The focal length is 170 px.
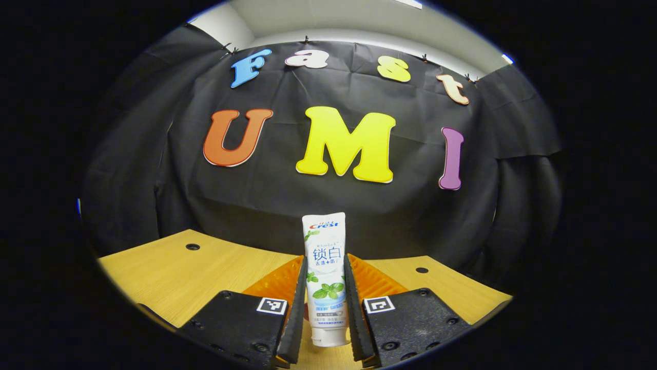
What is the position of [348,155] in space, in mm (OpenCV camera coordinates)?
(75, -131, 554)

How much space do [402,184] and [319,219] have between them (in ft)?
1.66

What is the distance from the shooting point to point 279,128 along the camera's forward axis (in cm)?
55.4

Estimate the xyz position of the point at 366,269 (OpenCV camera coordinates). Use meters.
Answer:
(0.030, 0.070, 0.109)

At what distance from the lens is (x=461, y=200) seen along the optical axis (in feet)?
1.78

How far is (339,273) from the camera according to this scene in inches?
4.45

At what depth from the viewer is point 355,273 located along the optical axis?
0.10 meters

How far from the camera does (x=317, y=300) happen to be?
0.10 m

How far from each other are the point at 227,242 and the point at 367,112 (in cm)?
76.9

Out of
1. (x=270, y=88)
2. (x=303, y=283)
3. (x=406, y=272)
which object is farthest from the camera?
(x=270, y=88)

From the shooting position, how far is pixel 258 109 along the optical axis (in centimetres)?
55.1

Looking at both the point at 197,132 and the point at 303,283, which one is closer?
the point at 303,283

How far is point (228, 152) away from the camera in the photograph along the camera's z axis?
20.79 inches

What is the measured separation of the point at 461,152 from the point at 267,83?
3.087 ft

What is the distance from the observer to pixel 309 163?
0.55 meters

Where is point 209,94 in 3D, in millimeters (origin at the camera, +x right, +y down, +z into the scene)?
(-546, -499, 488)

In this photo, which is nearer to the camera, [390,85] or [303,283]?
[303,283]

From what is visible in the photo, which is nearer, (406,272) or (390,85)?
(406,272)

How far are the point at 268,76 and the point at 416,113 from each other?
686 mm

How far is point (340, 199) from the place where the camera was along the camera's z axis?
55.0 centimetres

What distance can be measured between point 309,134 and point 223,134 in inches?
13.91

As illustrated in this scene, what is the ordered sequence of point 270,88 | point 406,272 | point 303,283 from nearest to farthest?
1. point 303,283
2. point 406,272
3. point 270,88

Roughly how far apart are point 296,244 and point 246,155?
0.41 meters
